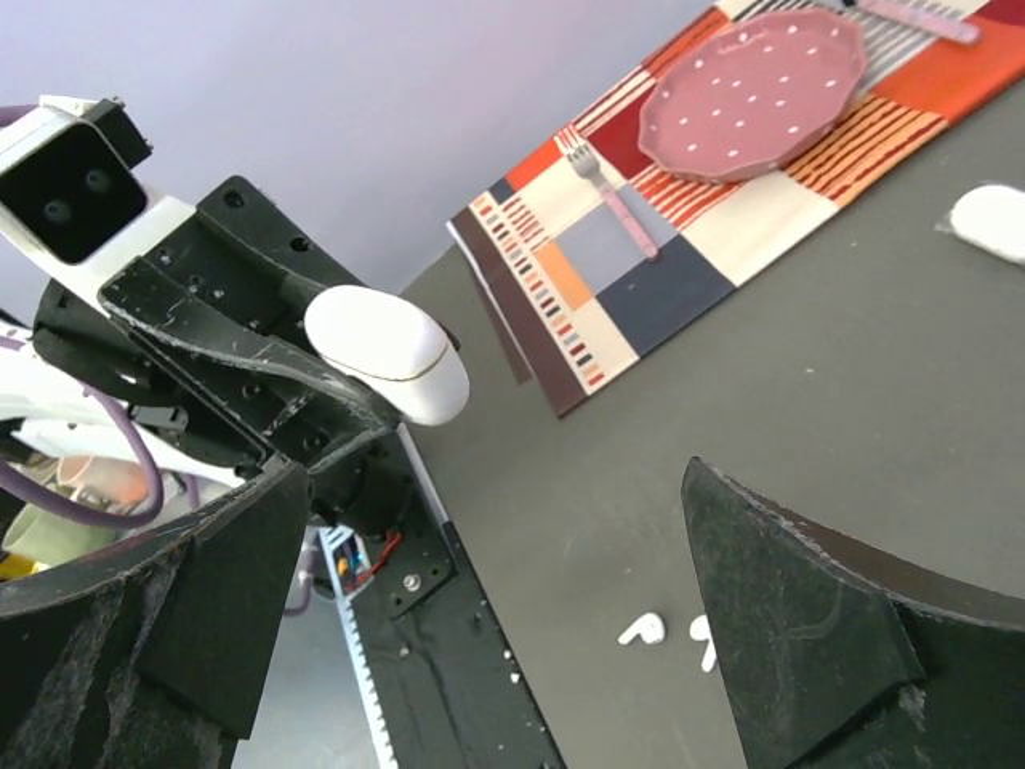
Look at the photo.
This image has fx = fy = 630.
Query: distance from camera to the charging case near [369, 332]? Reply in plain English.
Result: The estimated depth of the charging case near [369, 332] from the camera is 7.1 inches.
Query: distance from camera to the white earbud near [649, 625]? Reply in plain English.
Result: The estimated depth of the white earbud near [649, 625] from the camera is 15.5 inches.
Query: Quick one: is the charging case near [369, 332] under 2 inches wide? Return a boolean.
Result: true
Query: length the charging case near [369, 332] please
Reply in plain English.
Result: The length of the charging case near [369, 332] is about 2.2 inches.
